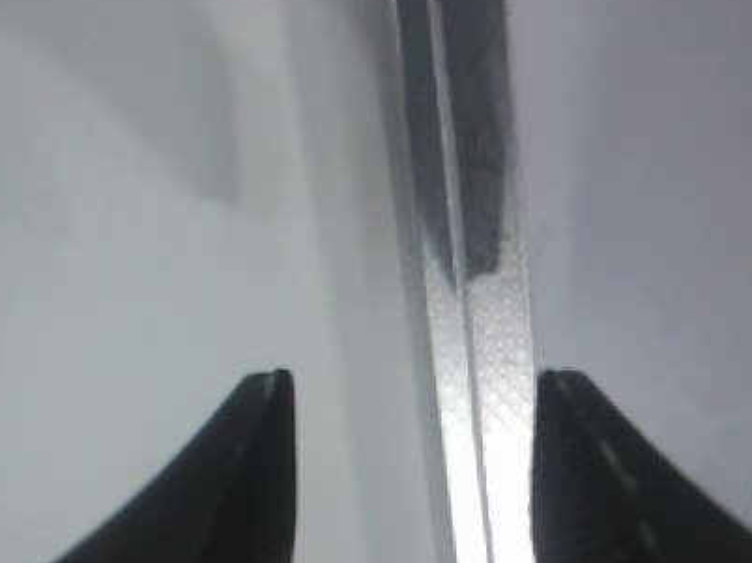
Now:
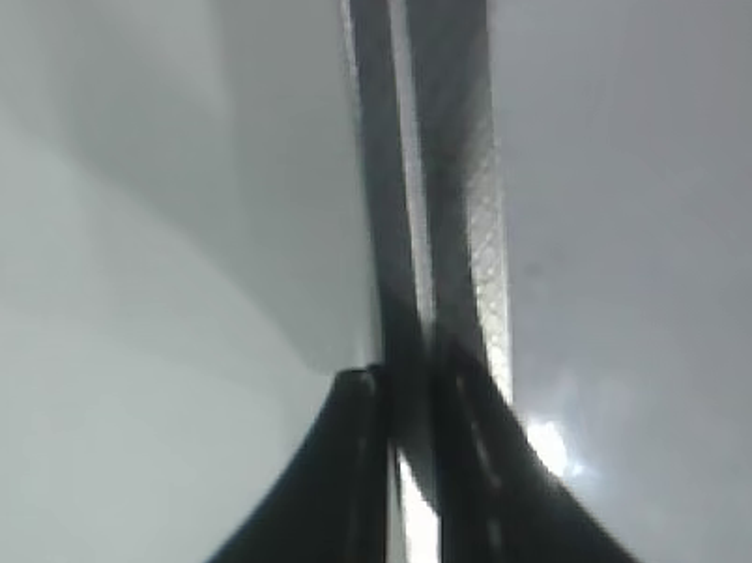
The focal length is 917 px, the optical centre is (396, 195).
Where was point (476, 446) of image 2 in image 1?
on the gripper
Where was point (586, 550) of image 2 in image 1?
on the gripper
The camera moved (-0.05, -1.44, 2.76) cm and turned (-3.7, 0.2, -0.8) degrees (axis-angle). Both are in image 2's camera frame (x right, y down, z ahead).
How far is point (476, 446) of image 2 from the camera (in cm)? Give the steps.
Same point in image 1: it moves with the camera, so can't triangulate
Depth by eye ≈ 9.5 cm
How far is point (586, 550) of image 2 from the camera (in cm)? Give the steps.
Same point in image 1: it moves with the camera, so can't triangulate
Depth by eye ≈ 7.8 cm
